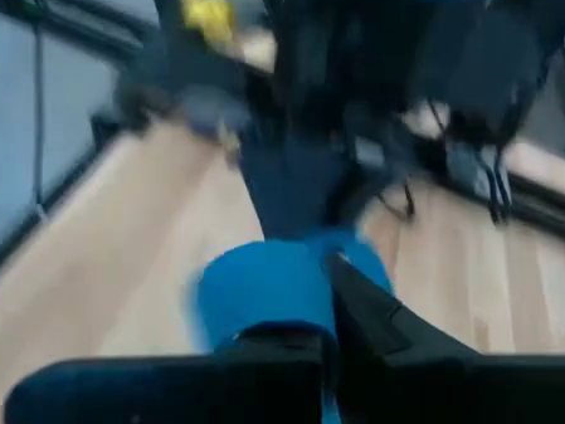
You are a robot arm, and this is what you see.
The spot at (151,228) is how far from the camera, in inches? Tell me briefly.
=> Looking through the camera, the spot at (151,228) is about 14.7 inches away.
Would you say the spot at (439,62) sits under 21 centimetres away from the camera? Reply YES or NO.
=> YES
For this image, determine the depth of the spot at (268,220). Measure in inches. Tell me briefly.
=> The depth of the spot at (268,220) is 7.4 inches.
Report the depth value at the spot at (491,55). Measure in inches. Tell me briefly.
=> The spot at (491,55) lies at roughly 5.4 inches from the camera.
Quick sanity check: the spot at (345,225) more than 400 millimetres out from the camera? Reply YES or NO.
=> NO
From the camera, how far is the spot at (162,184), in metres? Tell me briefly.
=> Seen from the camera, the spot at (162,184) lies at a depth of 0.407 metres.
